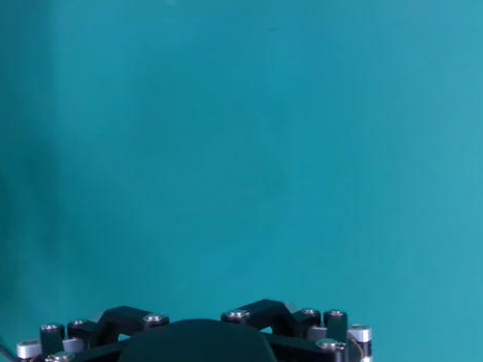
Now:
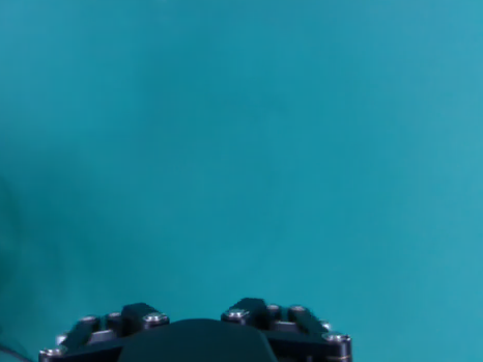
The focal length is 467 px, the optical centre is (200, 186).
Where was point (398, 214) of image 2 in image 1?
[353, 292]
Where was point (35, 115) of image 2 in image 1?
[45, 100]
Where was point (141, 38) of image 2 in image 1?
[172, 63]
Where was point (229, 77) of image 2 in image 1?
[243, 125]
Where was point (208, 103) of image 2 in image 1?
[217, 143]
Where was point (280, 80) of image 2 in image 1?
[287, 143]
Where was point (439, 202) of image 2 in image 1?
[389, 292]
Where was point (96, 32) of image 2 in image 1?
[131, 42]
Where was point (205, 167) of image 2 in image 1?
[196, 200]
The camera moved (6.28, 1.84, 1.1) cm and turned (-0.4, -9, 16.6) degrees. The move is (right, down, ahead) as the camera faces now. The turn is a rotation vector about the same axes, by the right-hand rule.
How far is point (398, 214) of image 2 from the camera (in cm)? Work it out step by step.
In image 1: (353, 292)
Lens distortion: small
Without the rotation = (353, 292) rotated by (0.4, 9, -16.6) degrees = (464, 234)
Disparity in x = 464 − 398 = 66 px
Pixels from centre = 464 − 200 = 264 px
Depth = (focal length × move right − pixels from centre × move ahead) / disparity = (467 × 6.28 − 264 × 1.1) / 66 = (2932.76 − 290.4) / 66 = 2642.36 / 66 = 40.0 cm
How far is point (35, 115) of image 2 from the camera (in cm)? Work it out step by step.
In image 1: (45, 100)
Lens distortion: small
Without the rotation = (45, 100) rotated by (0.4, 9, -16.6) degrees = (104, 136)
Disparity in x = 104 − 35 = 69 px
Pixels from centre = 104 − 200 = -96 px
Depth = (focal length × move right − pixels from centre × move ahead) / disparity = (467 × 6.28 − (-96) × 1.1) / 69 = (2932.76 − (-105.6)) / 69 = 3038.36 / 69 = 44.0 cm
